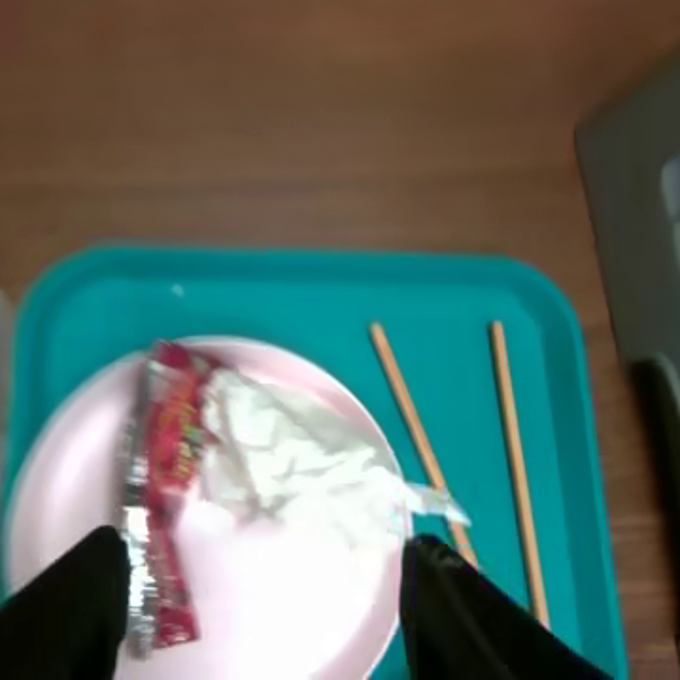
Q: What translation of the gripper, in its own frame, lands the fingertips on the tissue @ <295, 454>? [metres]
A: Right by 0.014 metres / down by 0.112 metres / forward by 0.179 metres.
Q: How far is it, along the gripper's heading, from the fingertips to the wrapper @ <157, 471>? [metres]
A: 0.146 metres.
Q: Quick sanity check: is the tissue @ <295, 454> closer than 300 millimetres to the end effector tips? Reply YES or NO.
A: YES.
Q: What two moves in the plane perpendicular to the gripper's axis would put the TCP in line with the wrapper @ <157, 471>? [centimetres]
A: Left by 4.8 centimetres / down by 9.7 centimetres.
